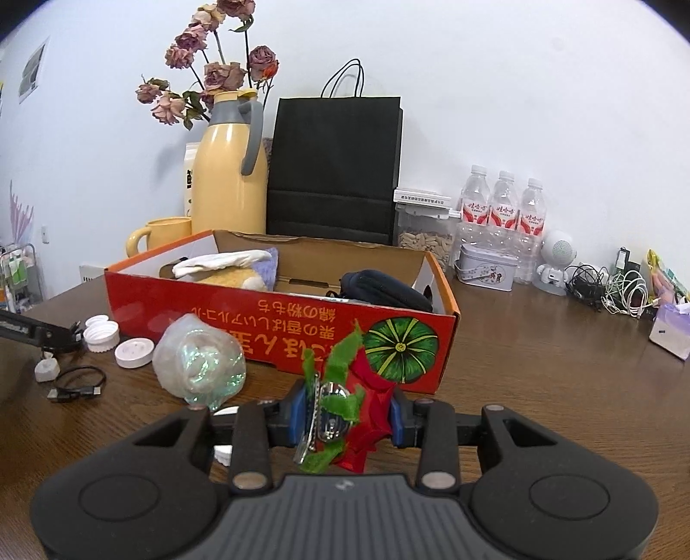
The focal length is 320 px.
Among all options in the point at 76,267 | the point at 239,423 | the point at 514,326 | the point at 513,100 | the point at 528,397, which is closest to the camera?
the point at 239,423

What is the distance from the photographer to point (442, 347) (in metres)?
0.225

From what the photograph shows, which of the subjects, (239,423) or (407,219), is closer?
(239,423)

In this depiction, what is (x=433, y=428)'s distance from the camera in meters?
0.079

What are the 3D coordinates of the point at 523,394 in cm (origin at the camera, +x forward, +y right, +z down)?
(25.1, 16.0, 7.5)

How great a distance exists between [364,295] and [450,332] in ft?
0.261

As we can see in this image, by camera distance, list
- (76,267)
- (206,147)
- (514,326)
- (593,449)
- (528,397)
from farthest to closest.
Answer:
(76,267), (206,147), (514,326), (528,397), (593,449)

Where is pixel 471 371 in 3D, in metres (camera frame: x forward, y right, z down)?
(0.284, 0.119, 0.057)

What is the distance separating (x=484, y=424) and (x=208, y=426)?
0.080m

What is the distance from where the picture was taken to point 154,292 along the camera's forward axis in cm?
24.5

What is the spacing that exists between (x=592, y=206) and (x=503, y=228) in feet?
0.843

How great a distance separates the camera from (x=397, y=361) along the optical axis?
0.235 metres

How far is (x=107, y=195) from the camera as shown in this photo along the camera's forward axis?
0.838 meters

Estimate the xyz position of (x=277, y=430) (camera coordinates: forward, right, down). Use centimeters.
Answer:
(9.1, -2.1, 3.6)

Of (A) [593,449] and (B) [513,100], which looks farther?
(B) [513,100]

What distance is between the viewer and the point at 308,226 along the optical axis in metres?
0.608

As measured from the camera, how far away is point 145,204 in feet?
2.663

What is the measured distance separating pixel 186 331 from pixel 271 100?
2.230ft

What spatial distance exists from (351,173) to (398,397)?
1.719 ft

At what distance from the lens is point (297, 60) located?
577 millimetres

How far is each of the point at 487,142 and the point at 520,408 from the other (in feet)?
1.863

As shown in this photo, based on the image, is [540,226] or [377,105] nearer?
[377,105]

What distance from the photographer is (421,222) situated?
0.543 m
